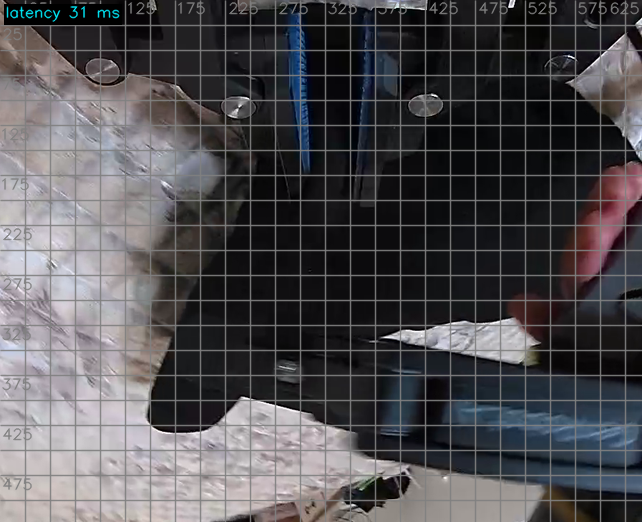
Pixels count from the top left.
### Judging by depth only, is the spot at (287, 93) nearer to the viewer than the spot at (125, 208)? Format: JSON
{"value": true}

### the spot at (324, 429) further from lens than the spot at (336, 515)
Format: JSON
{"value": false}

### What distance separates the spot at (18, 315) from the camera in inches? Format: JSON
{"value_in": 6.2}

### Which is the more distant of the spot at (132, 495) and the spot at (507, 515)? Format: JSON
{"value": "spot at (507, 515)"}

